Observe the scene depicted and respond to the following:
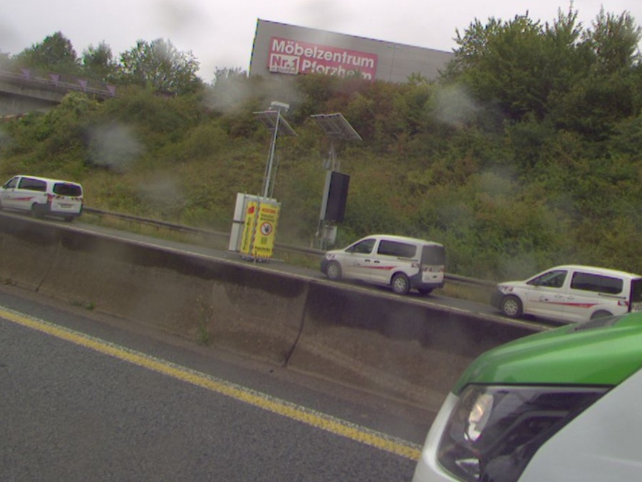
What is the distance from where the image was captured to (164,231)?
35165 millimetres

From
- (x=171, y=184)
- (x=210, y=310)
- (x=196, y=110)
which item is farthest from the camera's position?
(x=196, y=110)

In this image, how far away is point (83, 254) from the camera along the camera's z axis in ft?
30.0

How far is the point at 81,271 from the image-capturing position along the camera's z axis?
9136mm

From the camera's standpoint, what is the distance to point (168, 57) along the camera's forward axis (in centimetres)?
7499

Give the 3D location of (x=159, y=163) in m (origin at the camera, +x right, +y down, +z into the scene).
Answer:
(-10.22, -4.80, 48.08)

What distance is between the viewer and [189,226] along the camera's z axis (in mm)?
33923

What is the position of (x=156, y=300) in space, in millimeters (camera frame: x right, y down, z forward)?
(-1762, 609, 8192)

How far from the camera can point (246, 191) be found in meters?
36.1

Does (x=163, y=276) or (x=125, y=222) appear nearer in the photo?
(x=163, y=276)

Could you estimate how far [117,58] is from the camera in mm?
80599

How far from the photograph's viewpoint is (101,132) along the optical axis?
50.2 m

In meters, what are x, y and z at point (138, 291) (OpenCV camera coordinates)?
(-2.00, 0.53, 8.41)

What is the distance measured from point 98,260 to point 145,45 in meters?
72.3

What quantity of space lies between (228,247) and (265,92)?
937 inches

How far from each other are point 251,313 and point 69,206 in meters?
31.0

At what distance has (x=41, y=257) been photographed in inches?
378

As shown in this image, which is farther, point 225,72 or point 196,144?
point 225,72

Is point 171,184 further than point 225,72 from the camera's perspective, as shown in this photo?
No

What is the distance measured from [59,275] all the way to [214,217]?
2611 centimetres

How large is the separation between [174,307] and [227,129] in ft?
145

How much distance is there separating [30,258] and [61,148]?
152ft

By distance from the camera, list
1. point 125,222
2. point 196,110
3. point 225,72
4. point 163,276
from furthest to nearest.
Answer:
point 225,72
point 196,110
point 125,222
point 163,276
